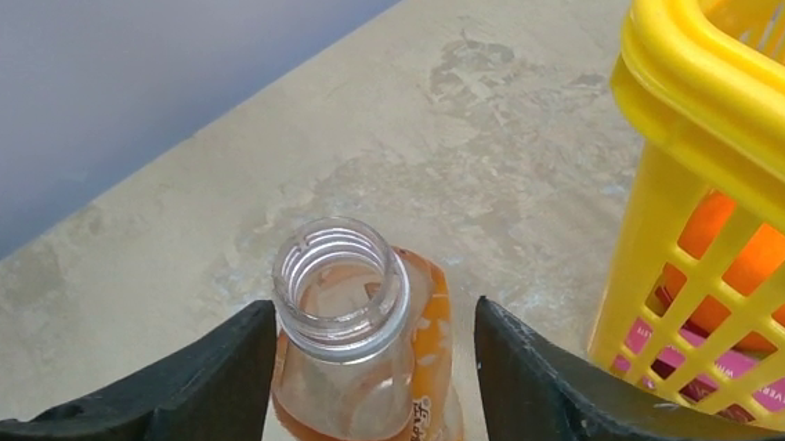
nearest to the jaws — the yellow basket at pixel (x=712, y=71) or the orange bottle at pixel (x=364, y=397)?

The orange bottle is the closer one.

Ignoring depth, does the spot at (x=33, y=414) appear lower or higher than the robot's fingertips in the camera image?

In the camera image, the spot at (x=33, y=414) appears lower than the robot's fingertips.

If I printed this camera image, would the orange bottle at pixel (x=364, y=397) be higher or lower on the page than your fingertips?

In the camera image, the orange bottle at pixel (x=364, y=397) appears lower than the fingertips.

